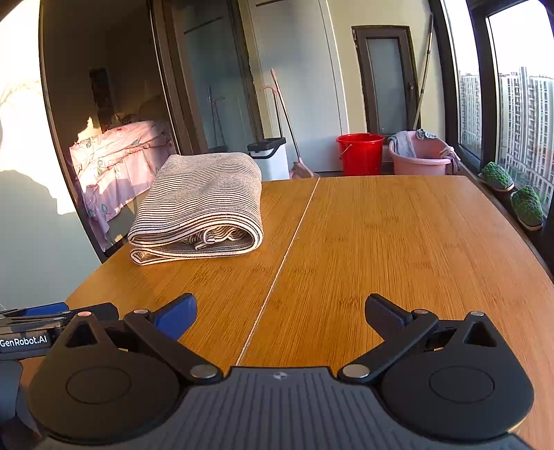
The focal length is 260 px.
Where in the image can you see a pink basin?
(420, 158)

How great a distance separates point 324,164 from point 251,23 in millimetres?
1348

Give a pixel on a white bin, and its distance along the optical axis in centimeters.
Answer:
[270,155], 154.1 centimeters

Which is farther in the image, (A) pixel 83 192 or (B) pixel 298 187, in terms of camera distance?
(A) pixel 83 192

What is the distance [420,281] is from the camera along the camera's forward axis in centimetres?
19.1

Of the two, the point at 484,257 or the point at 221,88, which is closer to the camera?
the point at 484,257

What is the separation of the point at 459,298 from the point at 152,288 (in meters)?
0.285

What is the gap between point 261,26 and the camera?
1516 millimetres

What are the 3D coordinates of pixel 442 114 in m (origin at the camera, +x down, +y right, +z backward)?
(-0.914, 1.220, -1.506)

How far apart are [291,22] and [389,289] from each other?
2078mm

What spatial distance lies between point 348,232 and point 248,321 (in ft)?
0.492

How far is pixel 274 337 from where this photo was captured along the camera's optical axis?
6.53 inches

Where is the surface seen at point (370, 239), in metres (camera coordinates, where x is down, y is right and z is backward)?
(0.004, 0.093, -0.257)

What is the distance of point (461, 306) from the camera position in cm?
15.5

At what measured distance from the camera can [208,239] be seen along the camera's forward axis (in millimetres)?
253

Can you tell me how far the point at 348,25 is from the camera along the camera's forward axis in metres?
1.376

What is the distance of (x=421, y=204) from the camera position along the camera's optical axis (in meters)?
0.302

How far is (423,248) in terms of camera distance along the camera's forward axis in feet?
0.745

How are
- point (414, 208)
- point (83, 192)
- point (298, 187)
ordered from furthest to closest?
point (83, 192) > point (298, 187) > point (414, 208)

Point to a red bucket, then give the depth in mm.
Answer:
(360, 152), 1577 mm
